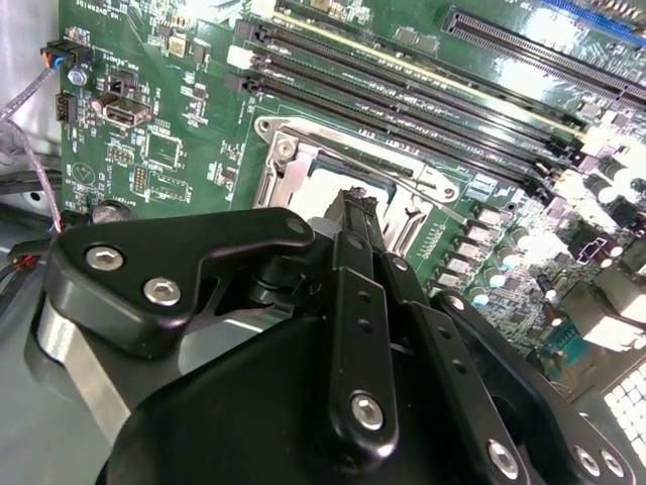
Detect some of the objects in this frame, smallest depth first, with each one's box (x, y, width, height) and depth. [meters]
- black expansion slot: [444, 9, 202, 103]; 0.151 m
- blue connector slot: [541, 0, 105, 46]; 0.152 m
- black expansion slot: [236, 20, 336, 136]; 0.154 m
- black expansion slot: [278, 0, 309, 131]; 0.161 m
- black expansion slot: [224, 74, 324, 123]; 0.163 m
- black cable connector: [40, 39, 54, 30]; 0.165 m
- black expansion slot: [255, 55, 305, 122]; 0.174 m
- metal port connector: [102, 98, 49, 30]; 0.175 m
- silver capacitor: [603, 160, 31, 26]; 0.177 m
- silver capacitor: [588, 176, 31, 28]; 0.181 m
- green motherboard: [60, 0, 586, 357]; 0.183 m
- silver capacitor: [511, 227, 21, 24]; 0.197 m
- silver capacitor: [497, 247, 25, 23]; 0.203 m
- silver capacitor: [482, 266, 24, 23]; 0.210 m
- silver capacitor: [536, 274, 21, 26]; 0.212 m
- silver capacitor: [468, 286, 22, 22]; 0.218 m

